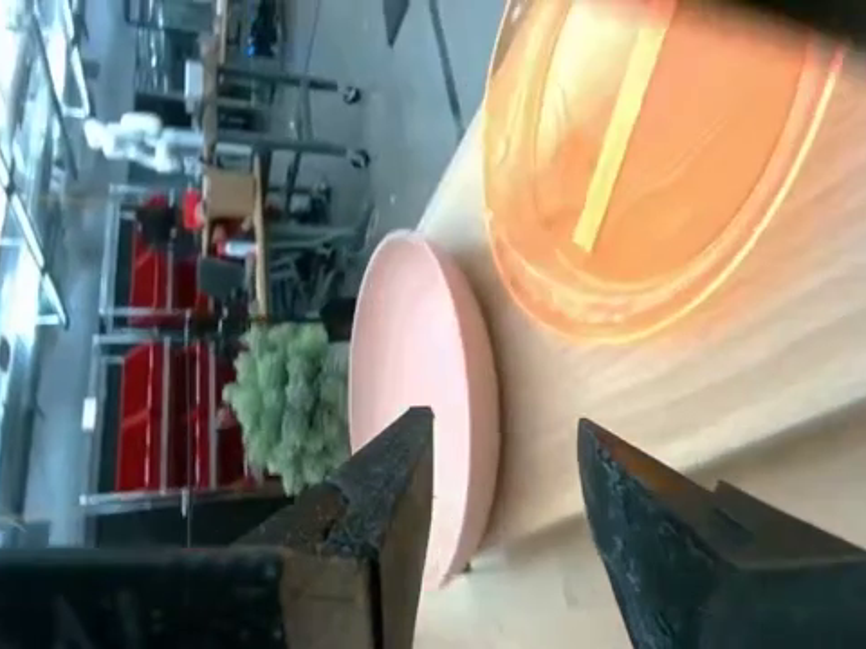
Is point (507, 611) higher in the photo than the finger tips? no
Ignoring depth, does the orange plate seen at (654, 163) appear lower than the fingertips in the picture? no
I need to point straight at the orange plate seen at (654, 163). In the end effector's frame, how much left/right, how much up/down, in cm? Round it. 6 centimetres right and 4 centimetres up
